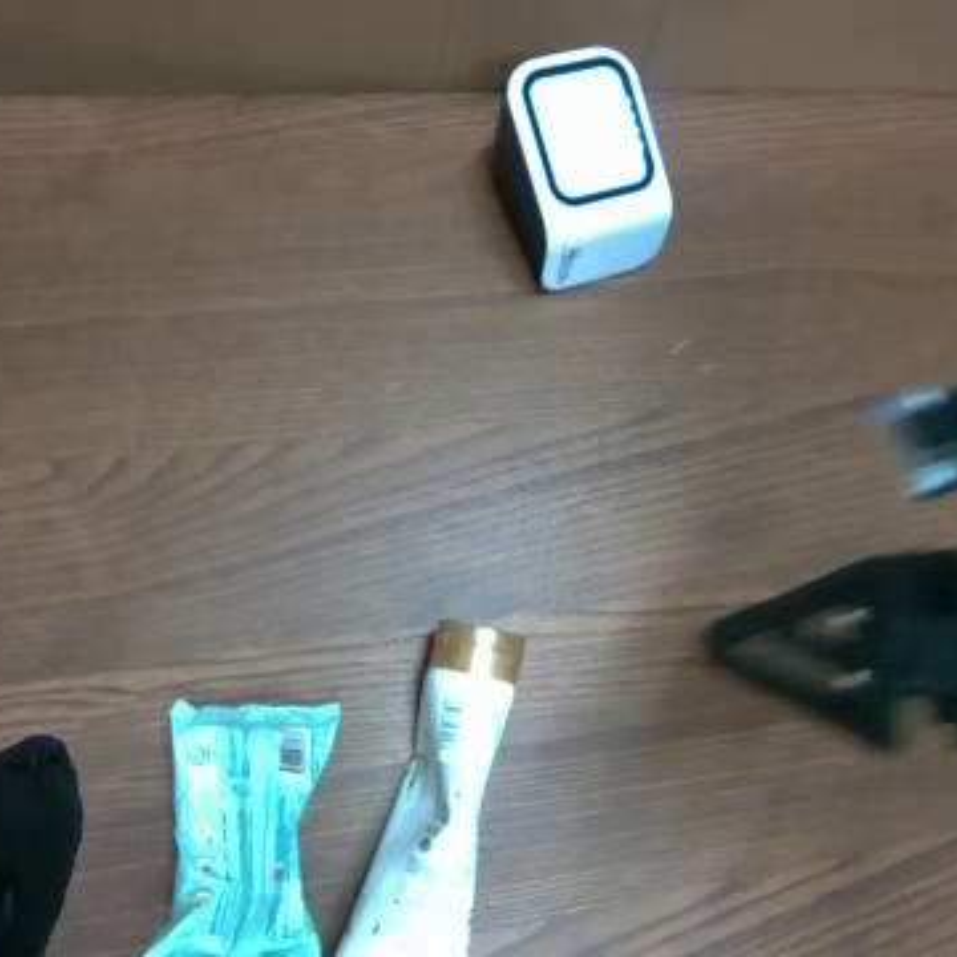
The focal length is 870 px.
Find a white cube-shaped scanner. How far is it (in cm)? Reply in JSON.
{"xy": [580, 174], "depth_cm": 52.9}
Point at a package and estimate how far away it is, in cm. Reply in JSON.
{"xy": [251, 753], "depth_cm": 43.9}
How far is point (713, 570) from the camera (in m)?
0.540
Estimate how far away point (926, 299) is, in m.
0.635
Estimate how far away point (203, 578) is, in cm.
48.6
